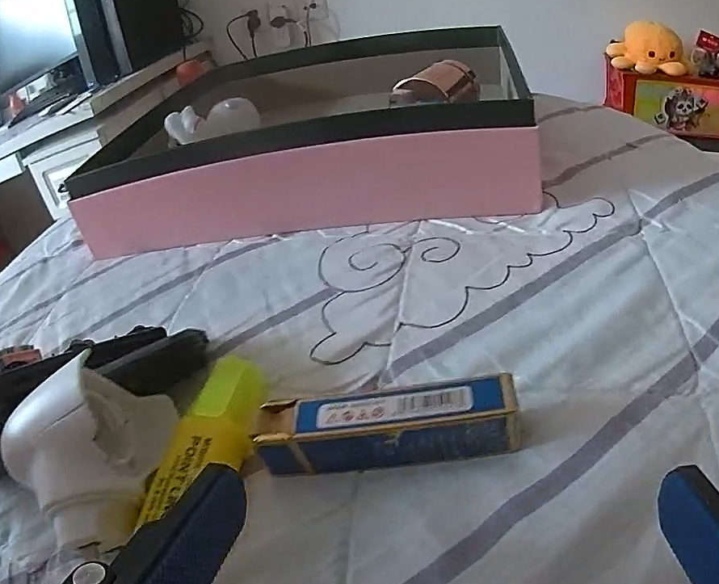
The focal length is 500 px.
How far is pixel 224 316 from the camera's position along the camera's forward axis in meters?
0.218

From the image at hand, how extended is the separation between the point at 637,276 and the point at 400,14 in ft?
4.012

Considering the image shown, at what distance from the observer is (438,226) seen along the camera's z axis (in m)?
0.239

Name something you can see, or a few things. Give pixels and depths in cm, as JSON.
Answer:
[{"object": "blue carton", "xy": [388, 434], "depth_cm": 13.2}]

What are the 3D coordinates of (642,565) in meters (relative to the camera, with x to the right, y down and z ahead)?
(0.068, 0.068, 0.094)

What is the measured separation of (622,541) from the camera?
3.99 inches

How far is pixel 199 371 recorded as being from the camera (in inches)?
7.46

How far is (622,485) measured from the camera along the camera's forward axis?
0.373 feet

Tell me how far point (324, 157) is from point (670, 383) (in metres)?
0.180

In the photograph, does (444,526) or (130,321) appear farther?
(130,321)

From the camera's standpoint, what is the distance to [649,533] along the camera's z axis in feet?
0.330

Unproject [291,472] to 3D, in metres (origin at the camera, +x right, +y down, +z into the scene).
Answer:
(-0.022, 0.054, 0.144)

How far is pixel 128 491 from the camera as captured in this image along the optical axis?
0.131 m

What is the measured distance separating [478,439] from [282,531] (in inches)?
2.46

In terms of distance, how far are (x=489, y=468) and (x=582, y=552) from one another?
37mm

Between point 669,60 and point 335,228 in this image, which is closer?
point 335,228

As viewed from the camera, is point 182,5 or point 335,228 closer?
point 335,228

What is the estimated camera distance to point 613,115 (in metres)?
0.312
